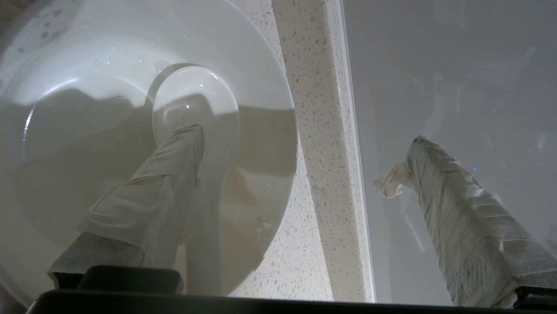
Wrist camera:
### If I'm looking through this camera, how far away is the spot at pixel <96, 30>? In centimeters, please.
11.5 centimeters

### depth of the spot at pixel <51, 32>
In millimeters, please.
102 millimeters

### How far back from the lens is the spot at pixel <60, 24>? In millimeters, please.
104 millimeters

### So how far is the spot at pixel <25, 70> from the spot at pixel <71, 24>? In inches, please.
0.9 inches

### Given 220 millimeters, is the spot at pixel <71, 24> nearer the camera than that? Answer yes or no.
yes

